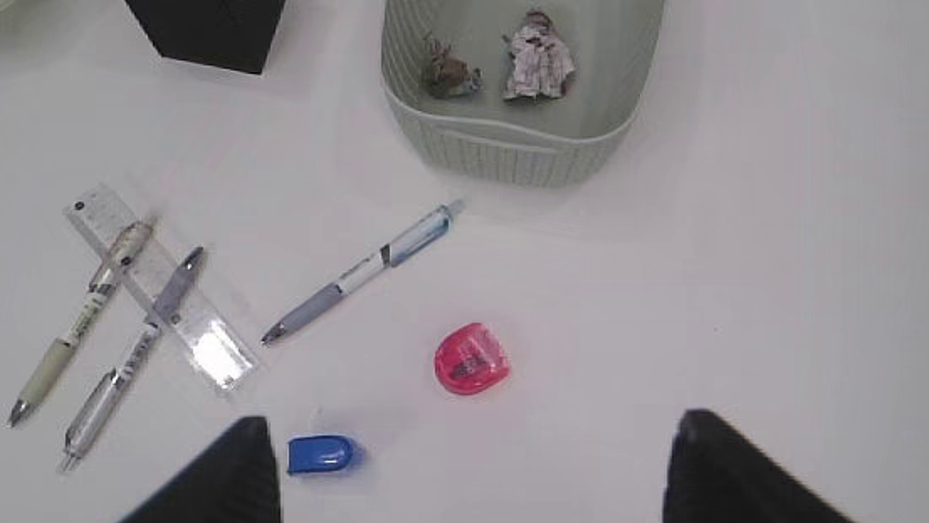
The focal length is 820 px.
> how far ahead of the gripper tips is the ruler near (212,343) along its axis
~13 in
> How far must the arm move sideways so the gripper is aligned with the ruler near (212,343)?
left: 6 in
